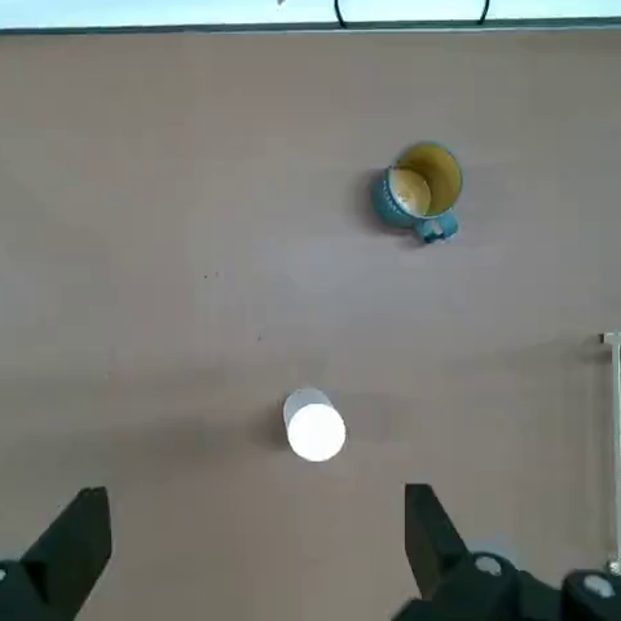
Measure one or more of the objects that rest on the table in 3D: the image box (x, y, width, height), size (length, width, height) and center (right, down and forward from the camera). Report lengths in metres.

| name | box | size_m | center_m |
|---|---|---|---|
| white cylinder | [283, 387, 64, 75] | [0.057, 0.056, 0.128] | [0.000, 0.119, 0.552] |
| blue mug | [373, 142, 89, 101] | [0.096, 0.094, 0.091] | [0.121, -0.137, 0.578] |

